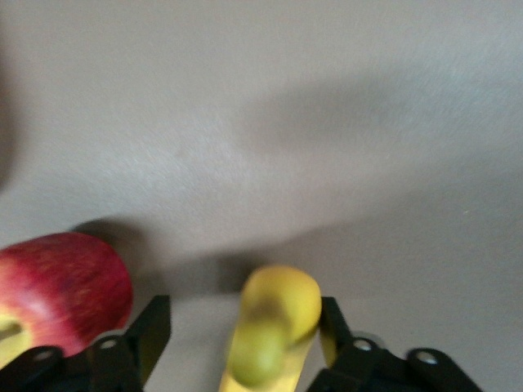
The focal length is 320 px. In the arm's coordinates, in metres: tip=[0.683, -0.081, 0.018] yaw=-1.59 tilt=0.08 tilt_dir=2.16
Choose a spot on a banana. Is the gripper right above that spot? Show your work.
Banana: at (270, 327)
Spot straight below the gripper: (244, 319)
Error right in the image: about 0.015 m
Error up in the image: about 0.015 m, ignoring height (the point only appears below the landing spot because of the viewpoint)
Image right, in the arm's axes = (cos(yaw), sin(yaw)) = (cos(-1.59), sin(-1.59)) = (-0.019, -1.000)
Image up, in the arm's axes = (-sin(yaw), cos(yaw)) = (1.000, -0.019)
Move = error right * image right + error up * image up = 0.015 * (-0.019, -1.000) + 0.015 * (1.000, -0.019) = (0.015, -0.015) m
Target = tip + move = (0.683, -0.081) + (0.015, -0.015) = (0.698, -0.096) m
Distance to move = sqrt(0.015^2 + (-0.015)^2) = 0.021 m
Lined up (within 0.02 m)? 0.021 >= 0.02, so no
